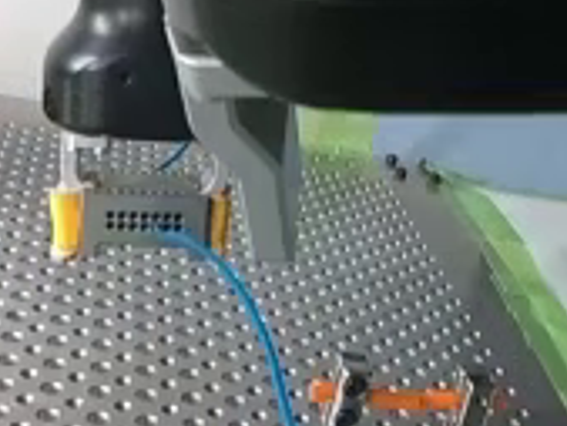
Q: Would you say the point at x=15, y=5 is behind the point at x=384, y=122, depth-wise, from the camera's view?
A: yep
Q: Which sits closer to the camera, the point at x=528, y=209 or the point at x=451, y=263, in this frame?
A: point at x=451, y=263
Q: What is the depth value of the point at x=427, y=276 (centimetres)? Number only.
A: 65.4
